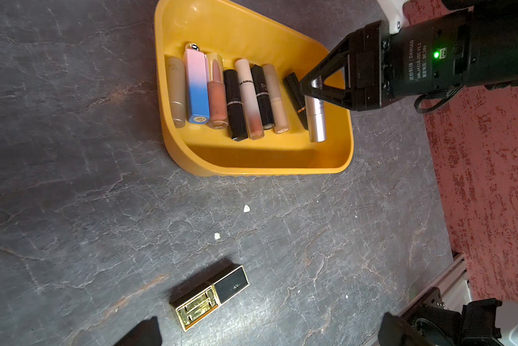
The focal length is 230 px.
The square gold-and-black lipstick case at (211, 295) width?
roughly 27 mm
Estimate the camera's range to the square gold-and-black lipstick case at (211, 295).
roughly 229 mm
